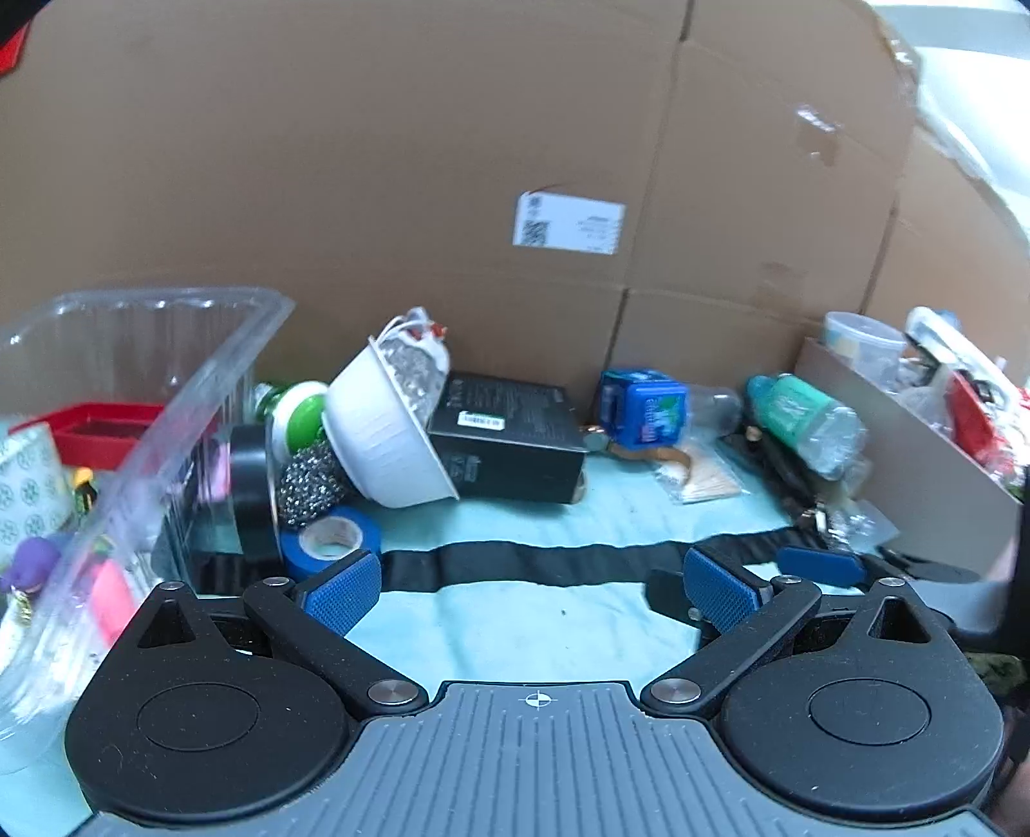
**Between saying the blue tape roll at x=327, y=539 is on the photo's right and saying it is on the photo's left, which is the mistake, the first or the second?**
the first

**If the photo were cut along a vertical line running between the blue tape roll and the bottle at x=824, y=431, which piece would hold the blue tape roll, the right or left one?**
left

**Does the right half of the photo contain less or more of the bottle at x=824, y=431 than the left half?**
more

